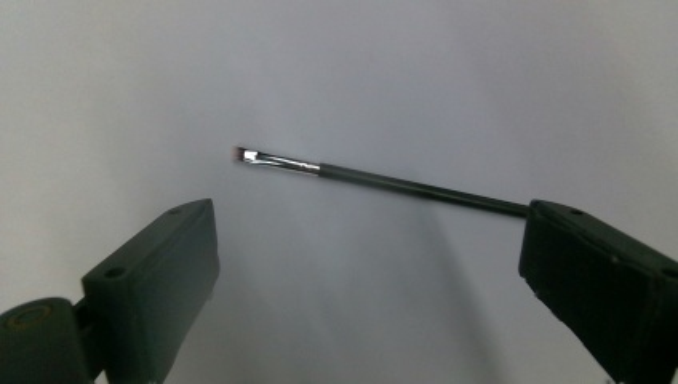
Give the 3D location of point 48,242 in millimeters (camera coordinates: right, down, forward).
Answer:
(-116, 20, 138)

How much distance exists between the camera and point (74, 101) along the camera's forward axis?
140 millimetres

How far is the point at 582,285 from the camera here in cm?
7.4

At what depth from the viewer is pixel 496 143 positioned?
148mm

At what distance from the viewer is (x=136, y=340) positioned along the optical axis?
0.200 ft

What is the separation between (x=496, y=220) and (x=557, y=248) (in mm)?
67

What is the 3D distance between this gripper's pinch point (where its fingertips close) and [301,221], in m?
0.039

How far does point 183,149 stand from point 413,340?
0.123m

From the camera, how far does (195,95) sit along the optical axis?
5.61 inches

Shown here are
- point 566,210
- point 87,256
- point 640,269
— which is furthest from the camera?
point 87,256

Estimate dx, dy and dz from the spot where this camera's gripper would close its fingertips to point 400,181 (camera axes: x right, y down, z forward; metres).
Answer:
(0.017, -0.011, 0.031)

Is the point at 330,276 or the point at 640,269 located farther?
the point at 330,276

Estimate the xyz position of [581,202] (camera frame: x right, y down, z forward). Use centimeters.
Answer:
(10.5, 0.5, 14.9)

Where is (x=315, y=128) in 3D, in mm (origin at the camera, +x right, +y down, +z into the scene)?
(-9, -26, 144)

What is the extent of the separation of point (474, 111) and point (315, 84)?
2.69 inches

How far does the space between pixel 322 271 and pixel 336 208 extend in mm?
26

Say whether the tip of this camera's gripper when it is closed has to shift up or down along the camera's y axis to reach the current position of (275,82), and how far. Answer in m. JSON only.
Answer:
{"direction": "up", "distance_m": 0.052}

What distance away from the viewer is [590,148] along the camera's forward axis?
15.0 centimetres

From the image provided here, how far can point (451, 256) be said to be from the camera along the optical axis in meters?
0.146

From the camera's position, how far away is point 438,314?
0.474ft

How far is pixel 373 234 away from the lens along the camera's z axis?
0.144m

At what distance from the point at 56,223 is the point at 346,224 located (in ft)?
0.382

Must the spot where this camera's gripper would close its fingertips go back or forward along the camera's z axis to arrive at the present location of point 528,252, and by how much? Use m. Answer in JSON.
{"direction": "back", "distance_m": 0.020}

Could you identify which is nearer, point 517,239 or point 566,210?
point 566,210

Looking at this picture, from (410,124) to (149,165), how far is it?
4.28 inches

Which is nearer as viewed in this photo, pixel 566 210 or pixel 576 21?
pixel 566 210

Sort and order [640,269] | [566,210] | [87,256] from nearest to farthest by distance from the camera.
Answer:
[640,269]
[566,210]
[87,256]
